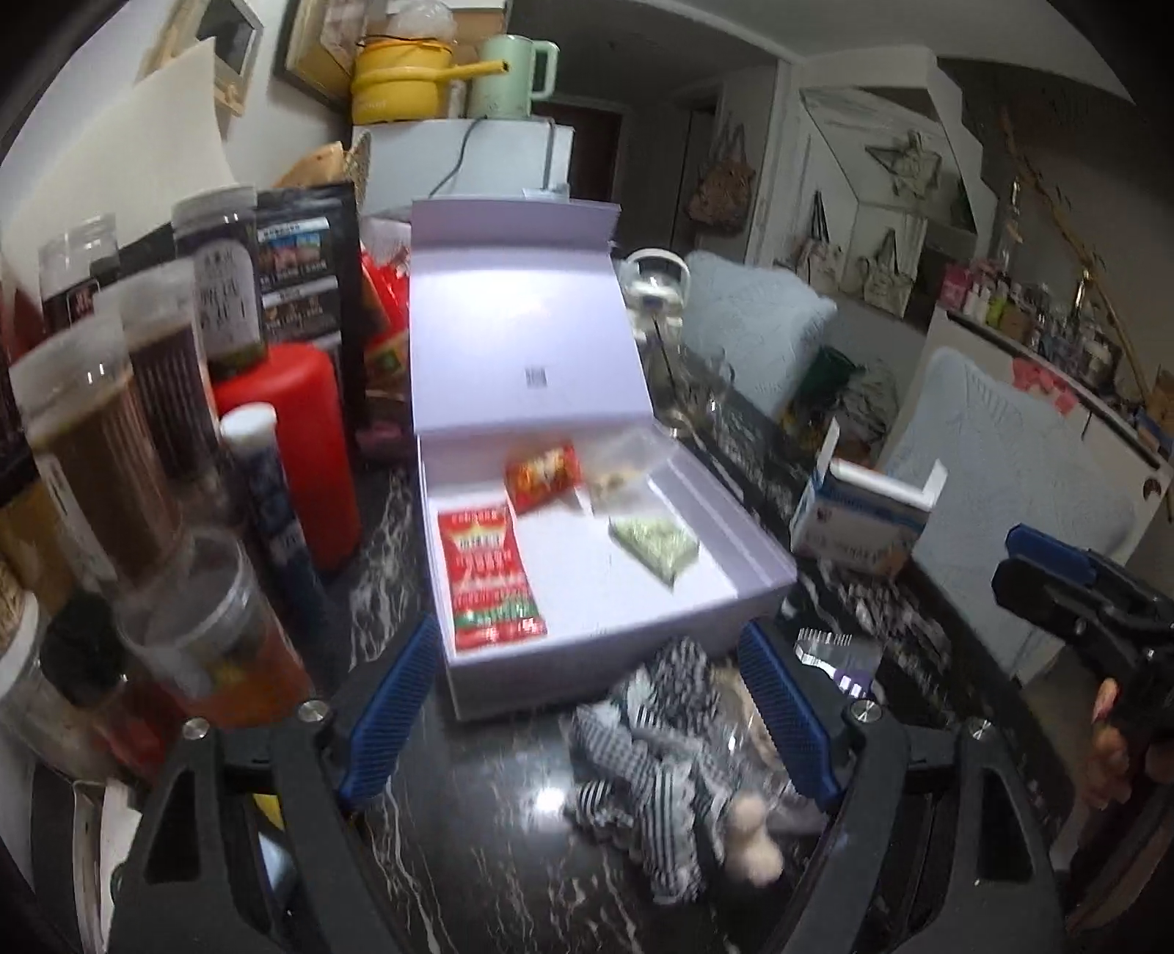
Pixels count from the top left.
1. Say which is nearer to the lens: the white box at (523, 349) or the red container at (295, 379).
red container
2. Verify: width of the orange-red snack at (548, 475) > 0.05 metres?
no
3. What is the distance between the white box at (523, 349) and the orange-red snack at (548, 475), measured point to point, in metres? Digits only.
0.124
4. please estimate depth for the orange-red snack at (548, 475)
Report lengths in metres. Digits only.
0.373
